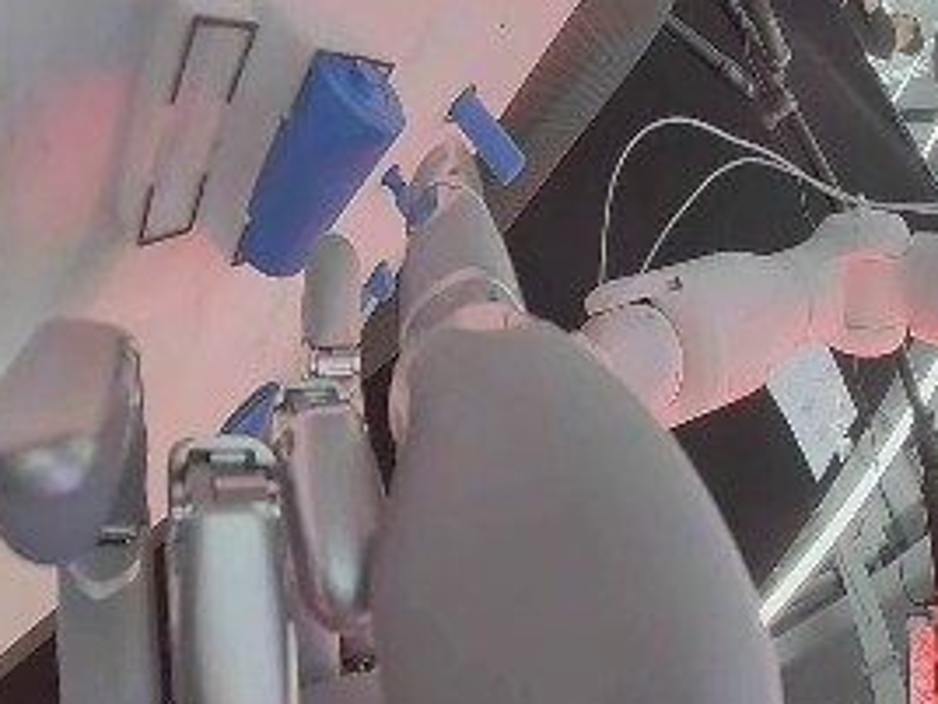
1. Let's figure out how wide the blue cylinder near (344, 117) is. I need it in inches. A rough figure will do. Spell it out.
One inch.
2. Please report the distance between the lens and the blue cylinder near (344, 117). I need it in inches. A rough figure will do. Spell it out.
Five inches.
